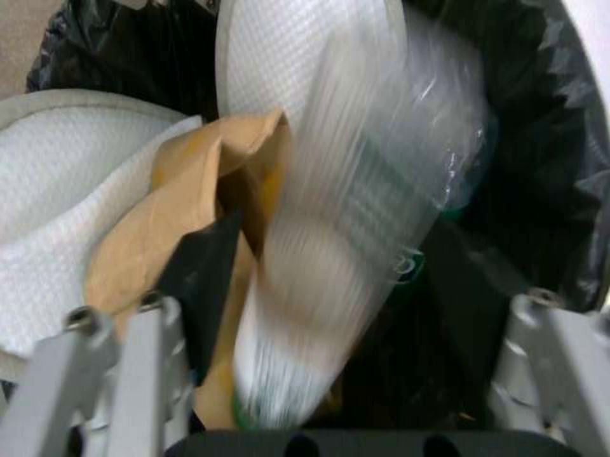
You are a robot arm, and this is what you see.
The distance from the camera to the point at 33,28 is fifty-four centimetres.
